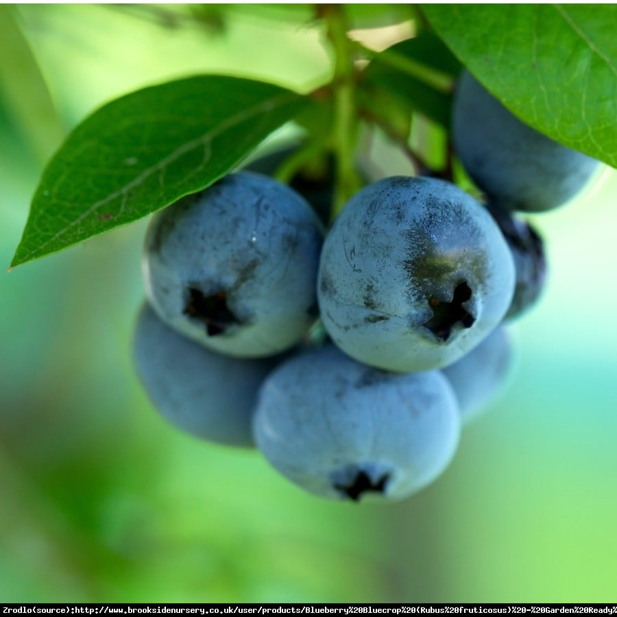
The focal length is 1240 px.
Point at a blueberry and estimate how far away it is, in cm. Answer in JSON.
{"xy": [356, 426], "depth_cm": 9.9}
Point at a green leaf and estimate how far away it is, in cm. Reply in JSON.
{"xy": [149, 155], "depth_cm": 9.6}
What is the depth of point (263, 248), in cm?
9.4
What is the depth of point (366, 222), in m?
0.089
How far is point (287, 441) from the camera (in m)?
0.101
